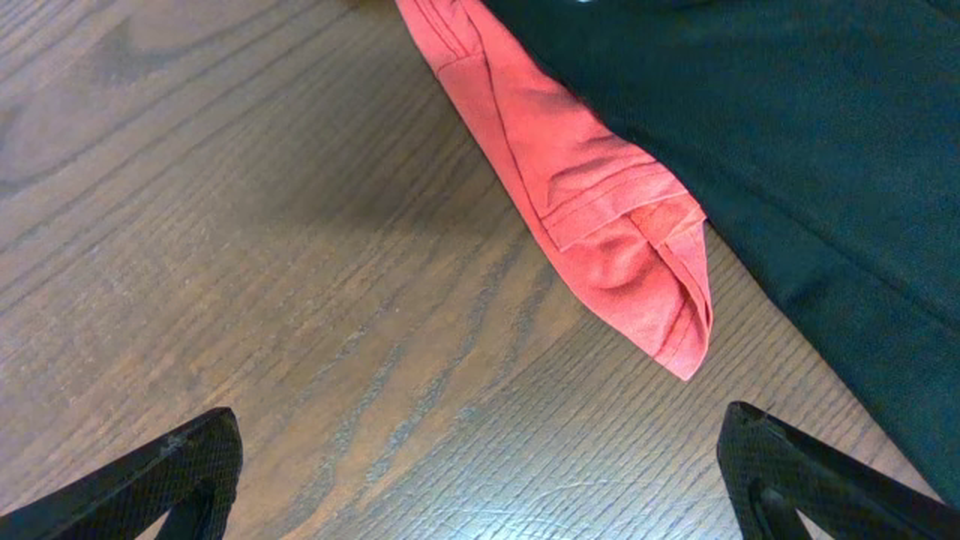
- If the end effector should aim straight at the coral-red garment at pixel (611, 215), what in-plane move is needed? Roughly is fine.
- right 58 mm, up 4 mm
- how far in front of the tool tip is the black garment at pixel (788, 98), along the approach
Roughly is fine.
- 168 mm
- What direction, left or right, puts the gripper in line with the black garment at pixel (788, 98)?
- right
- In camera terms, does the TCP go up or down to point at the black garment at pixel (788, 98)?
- up
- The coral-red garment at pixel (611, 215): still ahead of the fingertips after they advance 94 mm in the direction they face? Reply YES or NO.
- YES
